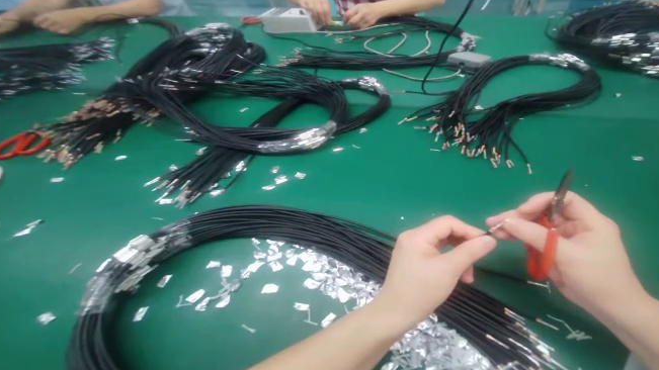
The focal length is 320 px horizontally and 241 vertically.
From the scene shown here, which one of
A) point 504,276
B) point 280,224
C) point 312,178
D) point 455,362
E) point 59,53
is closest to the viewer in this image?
point 455,362

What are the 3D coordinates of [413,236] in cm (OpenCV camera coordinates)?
(6.5, 5.3, 24.3)

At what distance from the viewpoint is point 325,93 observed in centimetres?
61.5

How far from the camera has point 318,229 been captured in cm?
40.0

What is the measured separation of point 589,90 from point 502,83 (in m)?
0.163

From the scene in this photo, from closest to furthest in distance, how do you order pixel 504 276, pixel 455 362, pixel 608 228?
pixel 608 228, pixel 455 362, pixel 504 276

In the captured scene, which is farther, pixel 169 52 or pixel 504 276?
pixel 169 52

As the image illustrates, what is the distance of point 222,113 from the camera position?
0.672m

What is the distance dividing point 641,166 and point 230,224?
1.927 ft

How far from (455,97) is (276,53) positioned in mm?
558

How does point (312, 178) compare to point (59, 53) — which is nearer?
point (312, 178)

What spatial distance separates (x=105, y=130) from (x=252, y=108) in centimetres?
26.1

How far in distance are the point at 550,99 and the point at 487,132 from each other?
0.557 feet

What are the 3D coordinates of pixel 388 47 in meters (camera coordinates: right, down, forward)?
(0.145, -0.458, 0.749)

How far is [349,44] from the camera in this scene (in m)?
0.784

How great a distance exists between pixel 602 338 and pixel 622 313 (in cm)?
12.1

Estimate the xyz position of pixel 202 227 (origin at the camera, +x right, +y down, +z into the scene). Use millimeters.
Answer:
(-147, 66, 440)

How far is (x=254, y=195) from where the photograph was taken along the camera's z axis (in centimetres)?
49.0

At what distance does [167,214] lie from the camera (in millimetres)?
511

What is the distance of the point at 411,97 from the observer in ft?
1.916

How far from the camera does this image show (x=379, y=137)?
0.522 meters

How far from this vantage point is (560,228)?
0.220 meters

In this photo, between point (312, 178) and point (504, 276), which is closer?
point (504, 276)
